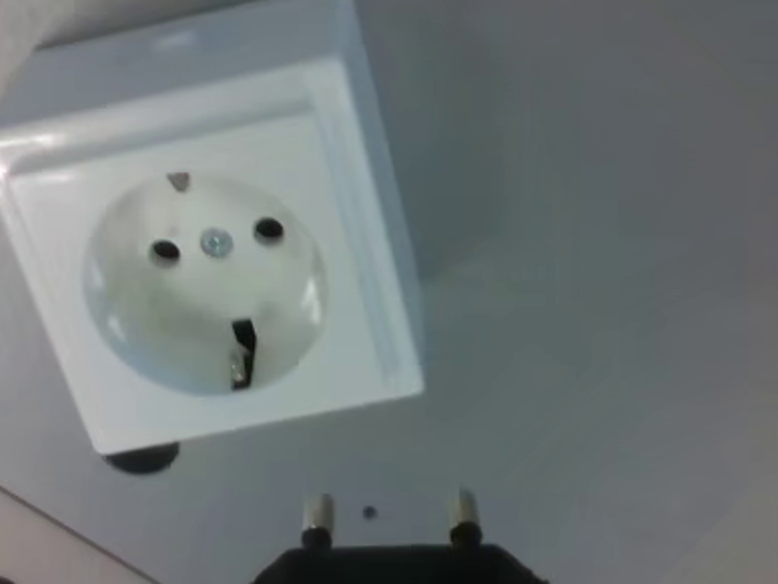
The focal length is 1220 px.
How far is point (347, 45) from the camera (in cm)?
20.5
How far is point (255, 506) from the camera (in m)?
0.279
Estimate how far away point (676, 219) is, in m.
0.247
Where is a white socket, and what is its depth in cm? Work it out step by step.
Position in the image: (191, 177)
Opposite edges: (155, 28), (244, 425)
Apparent size = sqrt((244 - 155)^2 + (425 - 28)^2) = 407 px
True size: about 7.4 cm
Depth = focal length * true size / apparent size = 1220 * 7.4 / 407 = 22.2 cm
